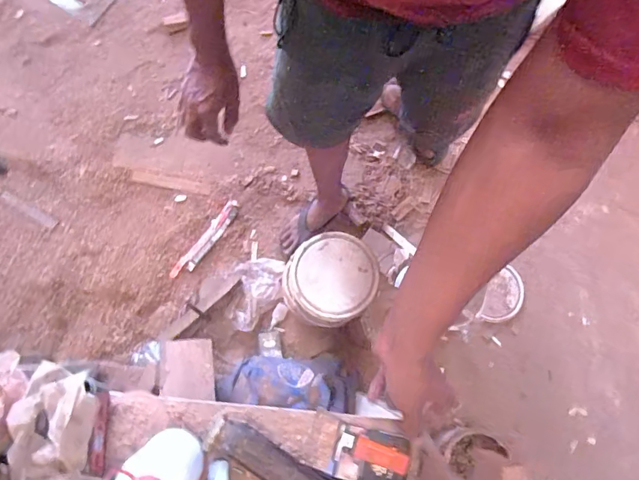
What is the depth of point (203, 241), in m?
1.335
